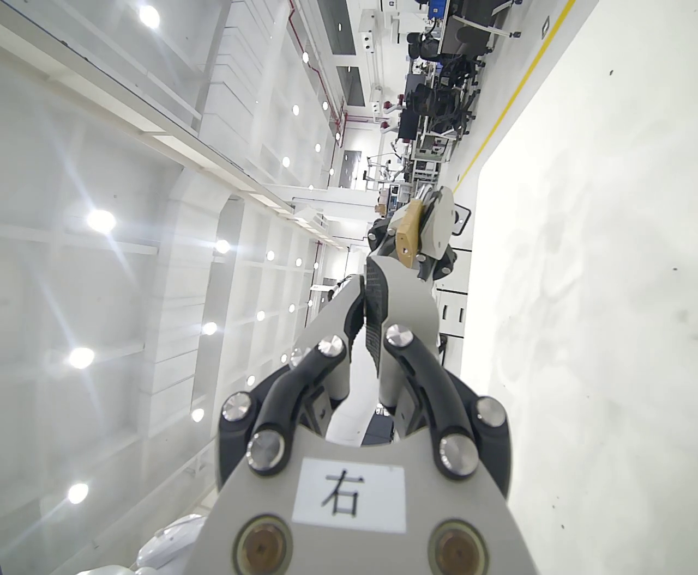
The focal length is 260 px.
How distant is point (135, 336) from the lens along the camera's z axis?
308.4cm

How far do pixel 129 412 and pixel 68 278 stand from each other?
184.0cm

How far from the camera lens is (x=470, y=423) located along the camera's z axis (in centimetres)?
6.8

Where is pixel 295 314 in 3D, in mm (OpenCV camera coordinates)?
(-1341, 1050, 6357)

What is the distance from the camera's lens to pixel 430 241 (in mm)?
194

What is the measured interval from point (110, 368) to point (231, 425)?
13.358ft

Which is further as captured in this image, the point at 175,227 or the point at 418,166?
the point at 418,166

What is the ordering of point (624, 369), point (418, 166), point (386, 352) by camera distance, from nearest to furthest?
point (386, 352) < point (624, 369) < point (418, 166)

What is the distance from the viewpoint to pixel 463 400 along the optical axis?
0.244 ft

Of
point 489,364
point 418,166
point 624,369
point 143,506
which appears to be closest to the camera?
point 624,369

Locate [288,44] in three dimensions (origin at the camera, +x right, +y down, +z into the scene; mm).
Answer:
(-1188, -4233, 4706)

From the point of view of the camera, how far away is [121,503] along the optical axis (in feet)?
9.517

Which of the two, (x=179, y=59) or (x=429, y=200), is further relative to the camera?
(x=179, y=59)

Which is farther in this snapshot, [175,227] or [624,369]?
[175,227]

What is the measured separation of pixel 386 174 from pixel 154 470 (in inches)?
265.03

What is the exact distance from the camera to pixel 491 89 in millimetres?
3148

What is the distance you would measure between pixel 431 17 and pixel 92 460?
6.034 m

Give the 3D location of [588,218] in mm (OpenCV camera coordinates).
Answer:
(226, -50, 240)

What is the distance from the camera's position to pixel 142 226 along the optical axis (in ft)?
10.012

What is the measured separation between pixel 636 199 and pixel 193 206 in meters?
4.151

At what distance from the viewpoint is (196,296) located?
3.719 m

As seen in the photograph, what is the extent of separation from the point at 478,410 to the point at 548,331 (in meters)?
0.289

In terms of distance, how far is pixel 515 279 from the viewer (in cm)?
38.7
